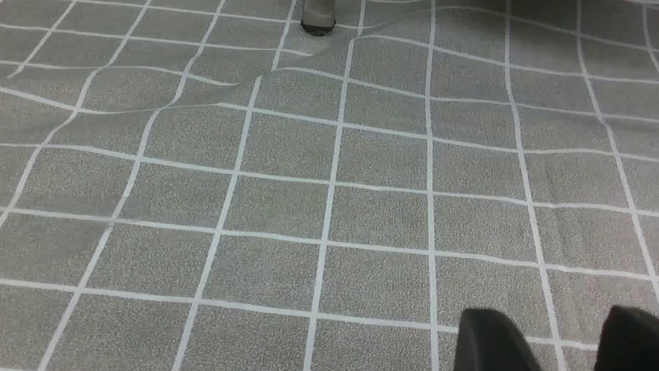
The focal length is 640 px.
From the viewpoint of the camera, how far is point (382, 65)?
0.40 m

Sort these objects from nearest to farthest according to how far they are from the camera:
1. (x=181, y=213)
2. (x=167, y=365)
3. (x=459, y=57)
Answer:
(x=167, y=365)
(x=181, y=213)
(x=459, y=57)

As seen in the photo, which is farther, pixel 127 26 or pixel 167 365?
pixel 127 26

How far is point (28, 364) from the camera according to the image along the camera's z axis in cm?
24.4

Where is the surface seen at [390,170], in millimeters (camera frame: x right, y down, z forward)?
(31, -7, 331)

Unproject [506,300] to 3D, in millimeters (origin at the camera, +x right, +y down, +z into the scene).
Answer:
(75, 49, 276)

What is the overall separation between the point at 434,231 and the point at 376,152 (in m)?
0.06

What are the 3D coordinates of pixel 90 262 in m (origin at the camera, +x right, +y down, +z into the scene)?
(-0.105, 0.034, 0.280)

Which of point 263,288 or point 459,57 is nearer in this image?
point 263,288

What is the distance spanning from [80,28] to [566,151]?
1.070ft

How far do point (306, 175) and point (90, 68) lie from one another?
0.18 metres

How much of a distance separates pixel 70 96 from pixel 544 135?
27.6cm

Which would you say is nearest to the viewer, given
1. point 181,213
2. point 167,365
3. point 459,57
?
point 167,365

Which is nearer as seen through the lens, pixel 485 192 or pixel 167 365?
pixel 167 365

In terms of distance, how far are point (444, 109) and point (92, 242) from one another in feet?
0.67

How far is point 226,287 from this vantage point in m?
0.27

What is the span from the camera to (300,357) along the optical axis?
251 millimetres

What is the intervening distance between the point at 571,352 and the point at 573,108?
0.576 feet

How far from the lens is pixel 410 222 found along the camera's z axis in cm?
30.6

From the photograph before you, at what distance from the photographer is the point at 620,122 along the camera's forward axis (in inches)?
15.04

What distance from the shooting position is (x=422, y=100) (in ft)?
1.24

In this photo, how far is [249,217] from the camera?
0.30 m

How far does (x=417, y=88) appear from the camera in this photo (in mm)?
385
